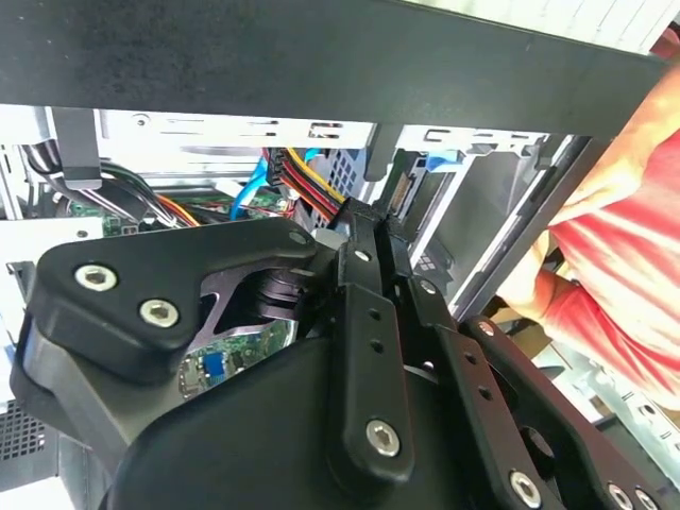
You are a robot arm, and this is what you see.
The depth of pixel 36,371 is 8 centimeters.
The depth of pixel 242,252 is 10 centimeters.
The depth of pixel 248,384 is 7 centimeters.
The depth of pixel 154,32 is 10 centimeters.
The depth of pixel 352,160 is 22 centimeters.
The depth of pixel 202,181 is 33 centimeters.
